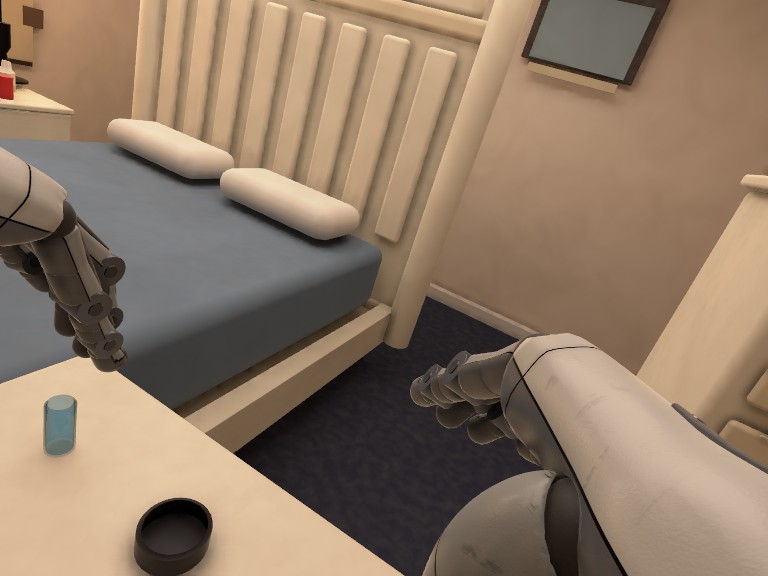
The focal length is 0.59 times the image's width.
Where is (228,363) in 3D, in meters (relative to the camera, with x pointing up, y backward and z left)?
(-0.230, -1.398, 0.473)

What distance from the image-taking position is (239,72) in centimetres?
235.7

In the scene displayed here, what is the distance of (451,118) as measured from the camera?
1.97m

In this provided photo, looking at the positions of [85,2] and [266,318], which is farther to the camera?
[85,2]

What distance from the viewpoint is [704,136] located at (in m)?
2.64

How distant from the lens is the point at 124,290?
119.7 centimetres

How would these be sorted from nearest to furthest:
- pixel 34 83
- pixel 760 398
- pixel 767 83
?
1. pixel 760 398
2. pixel 767 83
3. pixel 34 83

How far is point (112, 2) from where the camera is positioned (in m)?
3.58

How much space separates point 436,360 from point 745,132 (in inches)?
84.18

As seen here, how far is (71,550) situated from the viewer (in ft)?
1.70

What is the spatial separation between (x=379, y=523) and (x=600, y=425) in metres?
1.68

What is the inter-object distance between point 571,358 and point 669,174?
319.5cm

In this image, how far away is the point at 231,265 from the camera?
151.5cm

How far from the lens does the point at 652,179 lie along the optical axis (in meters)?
2.80

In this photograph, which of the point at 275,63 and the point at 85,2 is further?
the point at 85,2

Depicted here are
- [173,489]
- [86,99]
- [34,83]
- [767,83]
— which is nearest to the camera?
[173,489]

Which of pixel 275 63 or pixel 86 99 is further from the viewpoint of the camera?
pixel 86 99

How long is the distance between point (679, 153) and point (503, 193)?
1.04 meters

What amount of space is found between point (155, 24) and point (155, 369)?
2263 mm

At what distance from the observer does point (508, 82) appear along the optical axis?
3.03 m

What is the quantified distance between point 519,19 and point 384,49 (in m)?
0.57

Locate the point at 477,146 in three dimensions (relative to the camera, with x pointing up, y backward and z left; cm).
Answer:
(59.2, -192.5, -39.1)

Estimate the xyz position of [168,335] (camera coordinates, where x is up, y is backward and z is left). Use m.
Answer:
(-0.117, -1.130, 0.530)
